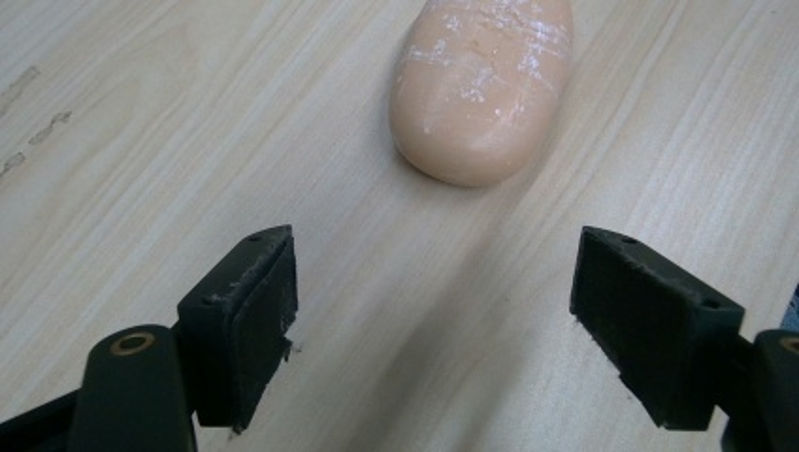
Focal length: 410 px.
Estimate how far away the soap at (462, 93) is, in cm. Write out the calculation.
Actual span ≈ 5.8 cm
Edge pixels: (391, 93), (560, 93)
Span in the image = 560 - 391 = 169 px
Depth = focal length · actual span / span in the image = 410 · 5.8 / 169 = 14.1 cm
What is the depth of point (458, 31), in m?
0.139
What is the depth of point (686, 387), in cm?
6.9
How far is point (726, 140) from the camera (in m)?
0.157
